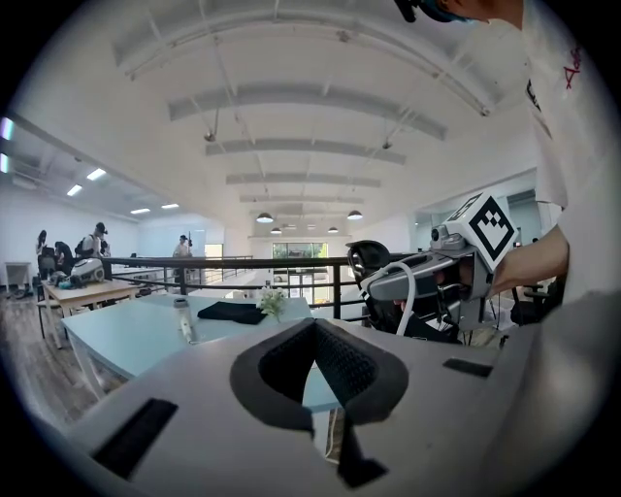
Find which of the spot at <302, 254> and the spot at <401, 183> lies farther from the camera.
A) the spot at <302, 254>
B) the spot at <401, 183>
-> A
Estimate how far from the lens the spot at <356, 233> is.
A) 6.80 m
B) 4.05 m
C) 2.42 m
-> A
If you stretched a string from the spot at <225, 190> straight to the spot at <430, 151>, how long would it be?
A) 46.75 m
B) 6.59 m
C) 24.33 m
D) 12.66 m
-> B
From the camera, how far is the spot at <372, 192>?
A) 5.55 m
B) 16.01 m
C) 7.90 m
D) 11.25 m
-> A
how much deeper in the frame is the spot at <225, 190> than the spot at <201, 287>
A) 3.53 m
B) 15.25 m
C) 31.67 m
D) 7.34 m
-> A
